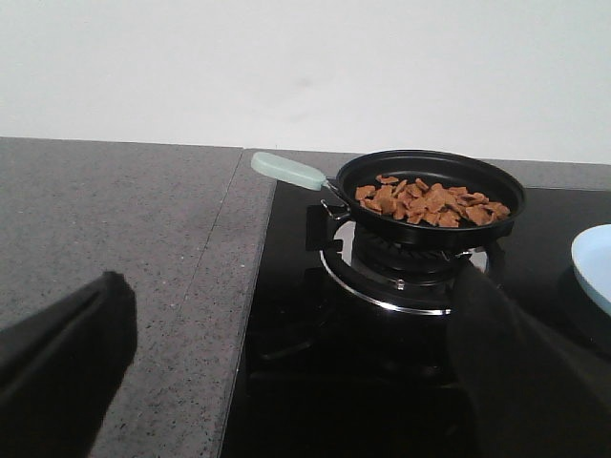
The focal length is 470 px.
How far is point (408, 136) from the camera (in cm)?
70.4
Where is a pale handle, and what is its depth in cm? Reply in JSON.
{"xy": [283, 169], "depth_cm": 38.5}
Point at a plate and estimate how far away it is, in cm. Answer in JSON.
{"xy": [590, 248], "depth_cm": 47.3}
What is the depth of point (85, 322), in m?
0.081
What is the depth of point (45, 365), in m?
0.071
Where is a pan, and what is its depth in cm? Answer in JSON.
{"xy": [449, 169], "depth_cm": 49.2}
